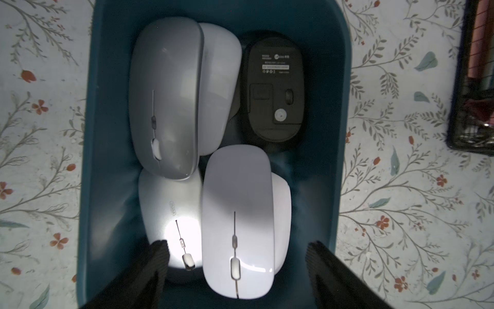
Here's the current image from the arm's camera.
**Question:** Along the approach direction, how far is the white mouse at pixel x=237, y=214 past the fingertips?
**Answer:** 1.3 inches.

